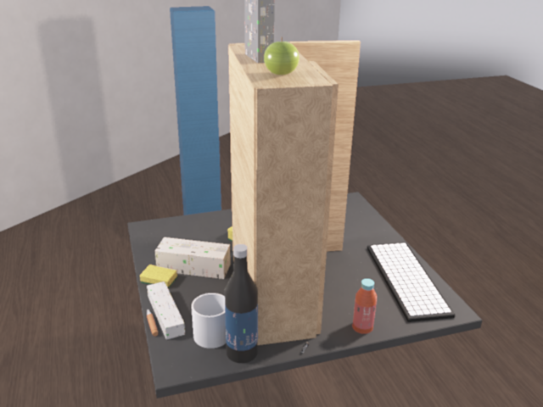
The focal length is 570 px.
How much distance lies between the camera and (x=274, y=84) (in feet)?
3.668

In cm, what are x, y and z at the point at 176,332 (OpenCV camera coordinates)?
(-23.8, 32.3, 141.0)

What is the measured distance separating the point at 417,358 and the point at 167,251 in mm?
1514

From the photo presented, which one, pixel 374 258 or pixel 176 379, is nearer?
pixel 176 379

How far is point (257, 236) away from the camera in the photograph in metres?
1.246

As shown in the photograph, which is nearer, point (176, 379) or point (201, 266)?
point (176, 379)

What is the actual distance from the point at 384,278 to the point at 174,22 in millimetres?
1512

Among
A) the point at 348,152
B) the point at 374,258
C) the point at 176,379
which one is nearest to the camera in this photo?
the point at 176,379

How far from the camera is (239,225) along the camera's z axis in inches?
58.99

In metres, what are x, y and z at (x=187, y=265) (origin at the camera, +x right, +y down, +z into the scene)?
(-0.245, 0.181, 1.638)

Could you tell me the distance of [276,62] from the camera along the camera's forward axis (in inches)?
44.80

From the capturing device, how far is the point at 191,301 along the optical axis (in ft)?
5.063

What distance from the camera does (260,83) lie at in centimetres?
112.2

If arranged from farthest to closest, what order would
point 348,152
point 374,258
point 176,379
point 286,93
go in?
1. point 374,258
2. point 348,152
3. point 176,379
4. point 286,93

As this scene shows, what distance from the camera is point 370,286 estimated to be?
1381 millimetres

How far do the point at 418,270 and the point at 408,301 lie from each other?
0.512 ft

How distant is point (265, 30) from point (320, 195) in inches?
14.94

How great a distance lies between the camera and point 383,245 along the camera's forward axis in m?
1.777

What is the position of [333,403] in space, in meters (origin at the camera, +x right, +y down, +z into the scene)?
(0.263, 0.844, 2.386)

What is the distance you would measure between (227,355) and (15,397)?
4.903ft

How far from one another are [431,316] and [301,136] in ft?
2.131

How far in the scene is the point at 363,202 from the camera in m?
2.066
